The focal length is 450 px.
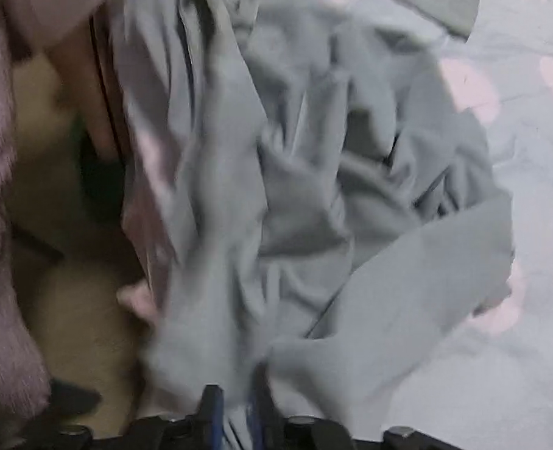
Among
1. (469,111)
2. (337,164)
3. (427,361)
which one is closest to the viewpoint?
(427,361)

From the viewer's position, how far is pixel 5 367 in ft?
1.221

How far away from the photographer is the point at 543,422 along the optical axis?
0.852 feet

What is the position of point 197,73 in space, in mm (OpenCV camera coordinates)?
(-57, -114, 325)

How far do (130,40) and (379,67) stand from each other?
7.98 inches

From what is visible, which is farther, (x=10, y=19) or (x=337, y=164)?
(x=10, y=19)

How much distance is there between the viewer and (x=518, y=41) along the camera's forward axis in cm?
40.7

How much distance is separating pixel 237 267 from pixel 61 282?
584 mm

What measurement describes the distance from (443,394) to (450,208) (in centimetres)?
12.9

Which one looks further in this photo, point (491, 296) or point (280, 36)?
point (280, 36)

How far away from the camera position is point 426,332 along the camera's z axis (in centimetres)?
26.6

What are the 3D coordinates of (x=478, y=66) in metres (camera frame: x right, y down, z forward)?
(0.188, -0.151, 0.378)

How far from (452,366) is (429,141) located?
144 mm

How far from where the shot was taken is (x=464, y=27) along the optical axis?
1.306ft

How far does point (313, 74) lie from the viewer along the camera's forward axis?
1.099ft

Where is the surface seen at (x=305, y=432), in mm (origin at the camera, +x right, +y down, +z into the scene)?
(7, 46, 95)

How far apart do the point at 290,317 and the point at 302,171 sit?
96 millimetres

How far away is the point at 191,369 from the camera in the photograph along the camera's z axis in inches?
9.83

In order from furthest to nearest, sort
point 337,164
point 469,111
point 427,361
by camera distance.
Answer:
point 469,111 > point 337,164 > point 427,361

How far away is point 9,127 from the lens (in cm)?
37.6

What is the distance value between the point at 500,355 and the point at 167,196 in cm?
25.3

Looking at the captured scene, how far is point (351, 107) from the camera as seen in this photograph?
315mm

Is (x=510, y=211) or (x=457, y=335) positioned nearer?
(x=457, y=335)
